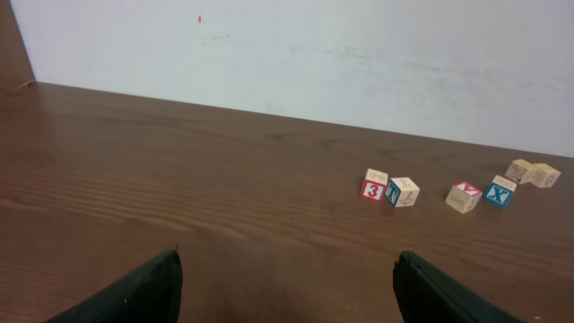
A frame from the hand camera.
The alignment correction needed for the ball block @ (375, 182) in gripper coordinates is 11.6 cm right and 12.4 cm down.
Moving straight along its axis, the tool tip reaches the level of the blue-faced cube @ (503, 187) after 28.8 cm.
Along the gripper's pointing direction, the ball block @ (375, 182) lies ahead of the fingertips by 26.8 cm.
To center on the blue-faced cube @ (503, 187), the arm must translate right.
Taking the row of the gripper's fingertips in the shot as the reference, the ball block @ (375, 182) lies above it.
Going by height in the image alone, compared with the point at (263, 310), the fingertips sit higher.
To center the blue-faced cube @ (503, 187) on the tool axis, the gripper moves 31.0 cm right and 14.4 cm down.
